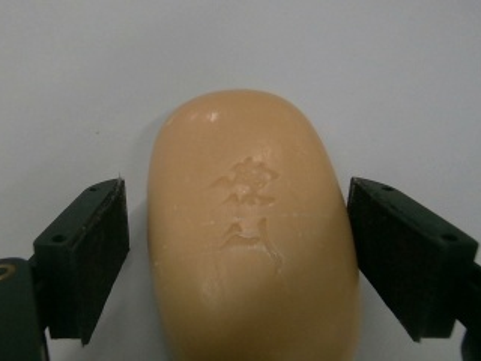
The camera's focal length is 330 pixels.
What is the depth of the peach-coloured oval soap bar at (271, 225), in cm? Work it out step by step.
Physical size ~ 5.4 cm
Edges: (149, 225), (349, 225)
Size in the image = 349 - 149 = 200 px
Depth = focal length * physical size / size in the image = 330 * 5.4 / 200 = 8.9 cm
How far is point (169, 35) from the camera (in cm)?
14.3
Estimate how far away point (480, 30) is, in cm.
14.1
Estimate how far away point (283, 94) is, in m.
0.130
